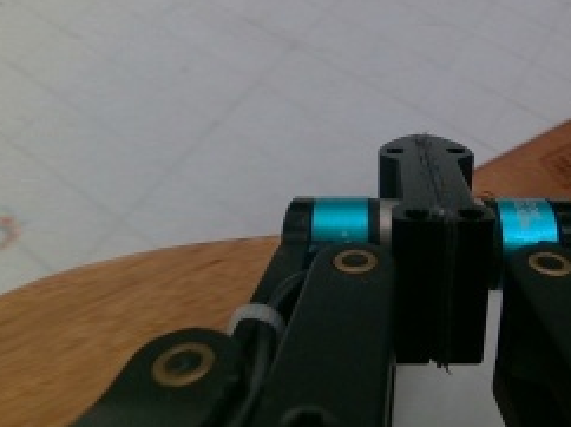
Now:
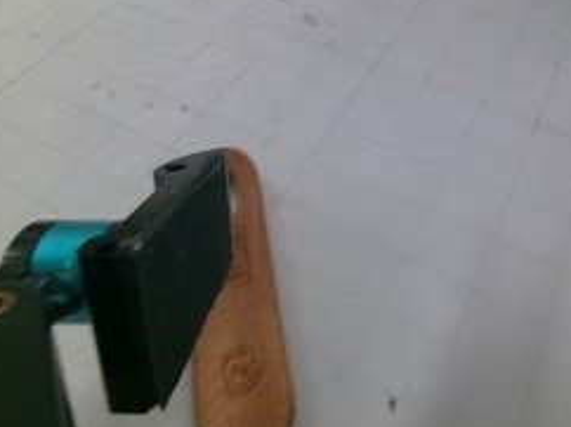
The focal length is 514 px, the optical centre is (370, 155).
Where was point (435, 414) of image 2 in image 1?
hidden
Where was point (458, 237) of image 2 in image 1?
[472, 95]
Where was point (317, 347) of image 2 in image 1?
[316, 178]
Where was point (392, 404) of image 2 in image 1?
hidden
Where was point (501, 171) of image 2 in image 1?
[526, 39]
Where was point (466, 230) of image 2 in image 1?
[481, 89]
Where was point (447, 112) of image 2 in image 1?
out of view
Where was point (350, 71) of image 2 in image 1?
out of view
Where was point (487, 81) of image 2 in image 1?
out of view
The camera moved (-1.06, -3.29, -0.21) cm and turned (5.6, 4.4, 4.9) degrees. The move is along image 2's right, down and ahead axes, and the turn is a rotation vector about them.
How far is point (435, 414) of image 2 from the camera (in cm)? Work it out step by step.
Match in image 1: hidden, so can't triangulate
Depth ≈ 14.0 cm
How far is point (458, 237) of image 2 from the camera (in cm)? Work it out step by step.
Match in image 1: (472, 95)
Lens distortion: small
Without the rotation = (472, 95) rotated by (-5.6, -4.4, -4.9) degrees = (428, 139)
Disparity in y = 139 - 237 = -98 px
Pixels from centre = 139 - 155 = -16 px
Depth = (focal length × move down - pixels from centre × move ahead) / disparity = (514 × (-3.29) - (-16) × (-0.21)) / (-98) = (-1691.06 - 3.36) / (-98) = -1694.42 / (-98) = 17.3 cm
